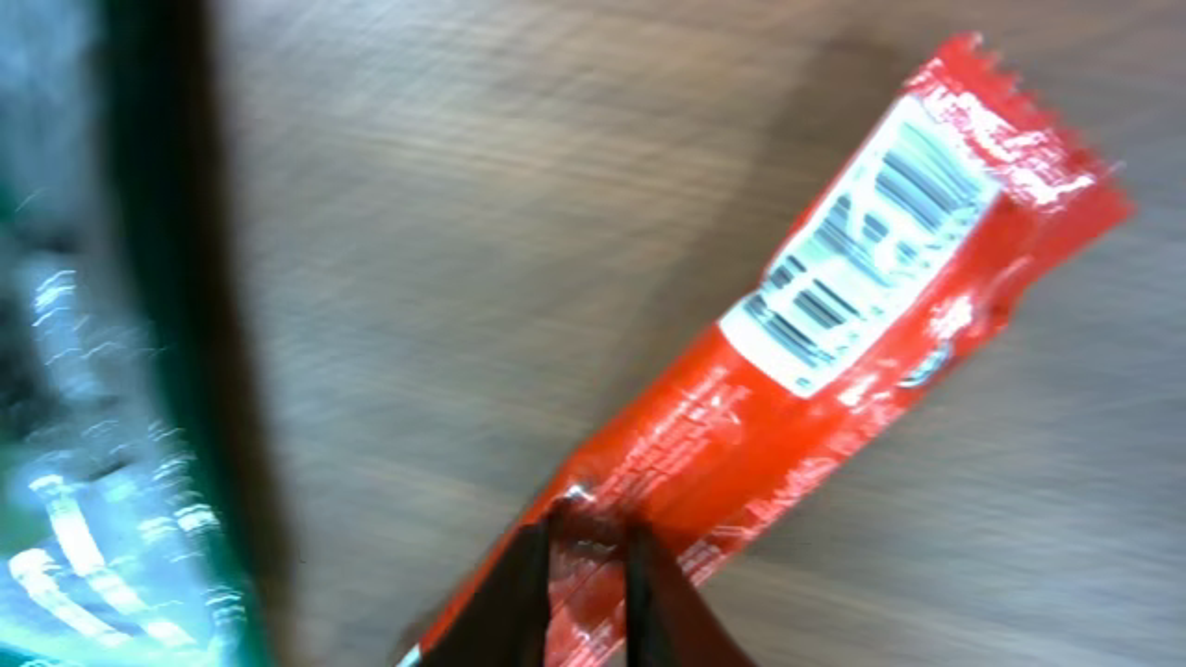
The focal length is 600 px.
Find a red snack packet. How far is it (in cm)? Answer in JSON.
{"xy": [970, 197], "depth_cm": 6.8}
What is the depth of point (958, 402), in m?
0.083
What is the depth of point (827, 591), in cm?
9.9
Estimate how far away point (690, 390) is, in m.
0.084
